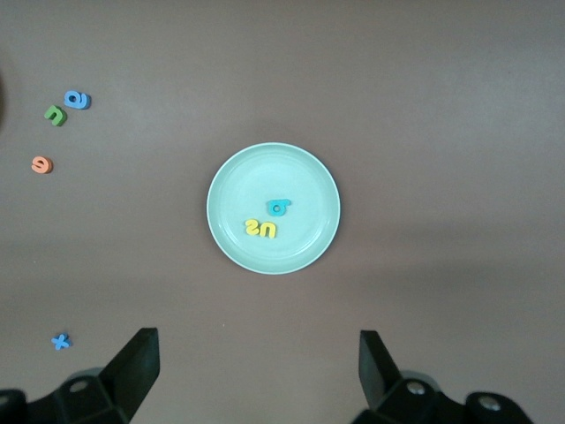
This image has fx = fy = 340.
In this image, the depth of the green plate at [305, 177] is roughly twenty inches.
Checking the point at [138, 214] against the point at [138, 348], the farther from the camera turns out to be the point at [138, 214].
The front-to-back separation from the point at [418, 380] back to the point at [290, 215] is seventeen inches.
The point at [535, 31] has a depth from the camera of nineteen inches.
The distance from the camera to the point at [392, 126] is twenty inches.
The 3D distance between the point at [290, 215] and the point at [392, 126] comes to eight inches.
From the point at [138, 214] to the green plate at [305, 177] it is eleven inches.
